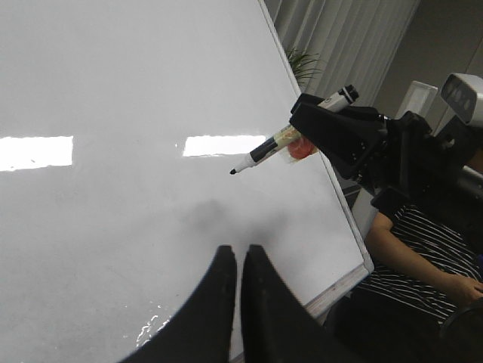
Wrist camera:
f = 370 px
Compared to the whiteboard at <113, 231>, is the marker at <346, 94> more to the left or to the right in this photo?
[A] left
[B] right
[B]
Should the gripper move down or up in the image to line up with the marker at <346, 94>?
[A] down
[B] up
[B]
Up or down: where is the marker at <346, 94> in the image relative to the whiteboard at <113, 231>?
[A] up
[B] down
[A]
